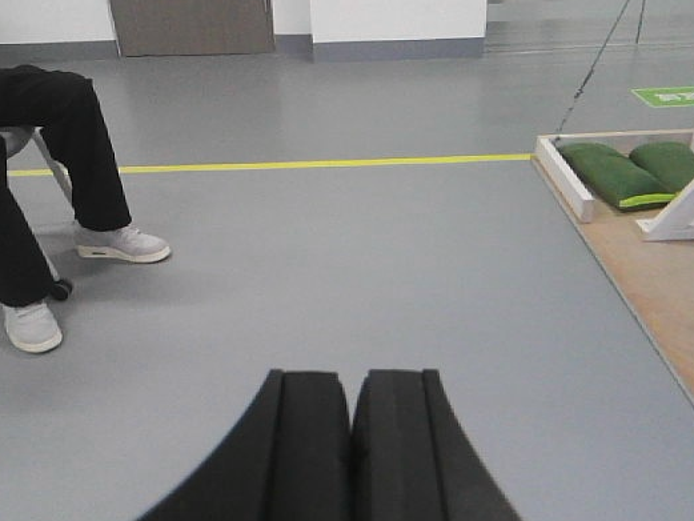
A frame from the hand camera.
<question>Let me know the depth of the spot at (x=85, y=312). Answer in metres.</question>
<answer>Approximately 1.73 m</answer>
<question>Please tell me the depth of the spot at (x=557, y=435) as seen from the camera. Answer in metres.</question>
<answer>Approximately 1.30 m</answer>
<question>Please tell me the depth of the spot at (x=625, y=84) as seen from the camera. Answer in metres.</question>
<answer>Approximately 3.19 m</answer>
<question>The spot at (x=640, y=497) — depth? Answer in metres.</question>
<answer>Approximately 1.16 m</answer>
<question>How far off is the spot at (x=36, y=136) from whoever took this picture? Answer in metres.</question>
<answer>Approximately 1.85 m</answer>
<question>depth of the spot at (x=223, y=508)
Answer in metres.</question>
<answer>Approximately 0.09 m</answer>
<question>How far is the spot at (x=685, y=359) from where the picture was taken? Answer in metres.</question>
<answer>Approximately 1.45 m</answer>
